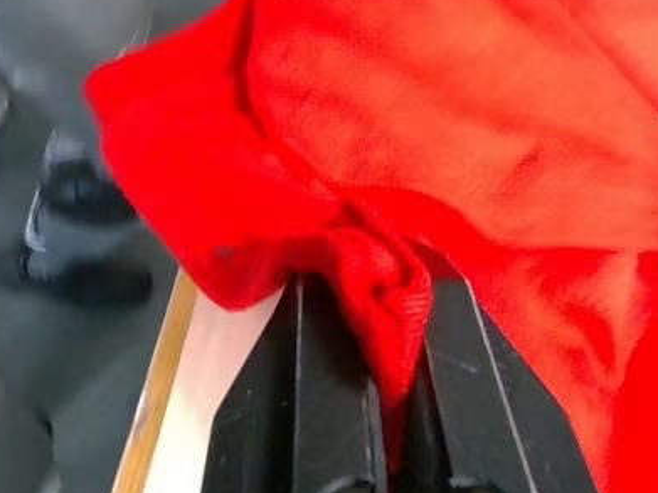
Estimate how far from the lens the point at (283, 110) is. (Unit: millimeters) 104 millimetres
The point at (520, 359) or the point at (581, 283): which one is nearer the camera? the point at (520, 359)
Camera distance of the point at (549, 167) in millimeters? 128 millimetres
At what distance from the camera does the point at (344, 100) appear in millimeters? 107 millimetres
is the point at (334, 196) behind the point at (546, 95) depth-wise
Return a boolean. false
